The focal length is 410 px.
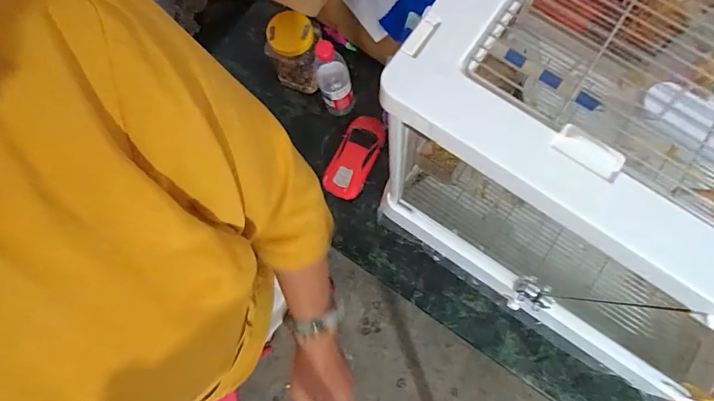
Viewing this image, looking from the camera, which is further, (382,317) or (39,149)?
(382,317)

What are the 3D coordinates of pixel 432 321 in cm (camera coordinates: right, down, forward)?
(23.2, 36.9, 124.4)

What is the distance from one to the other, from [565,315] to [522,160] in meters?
0.525

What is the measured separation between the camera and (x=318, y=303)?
44.9 centimetres

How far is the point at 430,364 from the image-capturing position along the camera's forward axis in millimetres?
1215

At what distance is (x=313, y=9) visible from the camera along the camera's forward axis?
754 millimetres

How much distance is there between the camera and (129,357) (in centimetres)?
25.8

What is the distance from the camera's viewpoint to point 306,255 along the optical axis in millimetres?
414

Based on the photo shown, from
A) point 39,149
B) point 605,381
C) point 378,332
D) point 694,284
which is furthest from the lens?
point 378,332

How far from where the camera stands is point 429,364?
1.215 metres

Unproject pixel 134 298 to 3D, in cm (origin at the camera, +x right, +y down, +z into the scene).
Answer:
(-13.0, 5.8, 25.1)

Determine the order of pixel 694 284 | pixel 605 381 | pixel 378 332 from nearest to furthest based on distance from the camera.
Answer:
pixel 694 284
pixel 605 381
pixel 378 332

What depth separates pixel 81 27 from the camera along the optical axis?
18.2 centimetres

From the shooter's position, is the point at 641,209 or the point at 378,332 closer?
the point at 641,209

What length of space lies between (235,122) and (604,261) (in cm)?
73.8

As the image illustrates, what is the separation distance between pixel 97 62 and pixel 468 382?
49.31 inches

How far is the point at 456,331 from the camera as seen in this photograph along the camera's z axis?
805mm

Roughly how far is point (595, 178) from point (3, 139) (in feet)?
1.100

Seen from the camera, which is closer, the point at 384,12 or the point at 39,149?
the point at 39,149

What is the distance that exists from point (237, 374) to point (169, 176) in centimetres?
36.1

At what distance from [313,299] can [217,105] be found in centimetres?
25.0

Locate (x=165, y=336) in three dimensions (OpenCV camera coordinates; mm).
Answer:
(-121, 87, 271)

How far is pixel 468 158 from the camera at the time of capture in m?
0.313
